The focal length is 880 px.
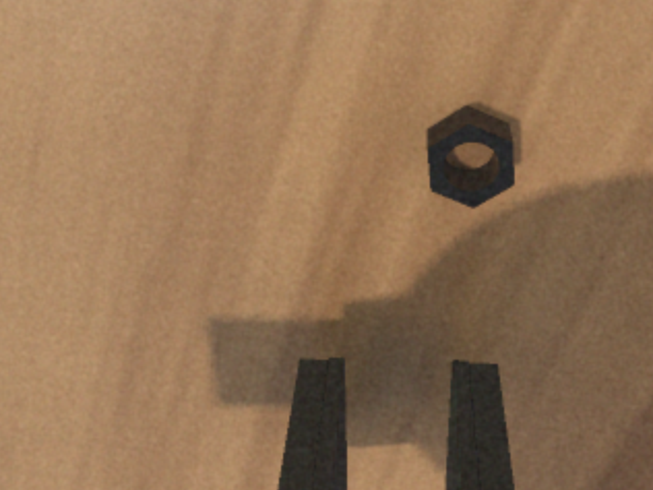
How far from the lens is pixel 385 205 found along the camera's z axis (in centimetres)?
10.8

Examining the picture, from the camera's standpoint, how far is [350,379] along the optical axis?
124 millimetres

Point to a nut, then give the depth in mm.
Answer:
[480, 176], 102 mm

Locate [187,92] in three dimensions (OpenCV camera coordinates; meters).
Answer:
(-0.016, -0.018, 0.101)

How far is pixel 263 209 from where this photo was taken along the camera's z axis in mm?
109

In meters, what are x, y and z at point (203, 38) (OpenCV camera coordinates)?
(-0.014, -0.023, 0.097)

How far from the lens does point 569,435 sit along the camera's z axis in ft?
0.417

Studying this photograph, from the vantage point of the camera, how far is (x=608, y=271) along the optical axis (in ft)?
0.363

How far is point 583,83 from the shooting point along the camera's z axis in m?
0.097

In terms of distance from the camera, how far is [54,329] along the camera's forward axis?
12.3cm

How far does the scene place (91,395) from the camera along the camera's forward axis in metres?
0.130

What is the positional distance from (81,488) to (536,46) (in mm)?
96
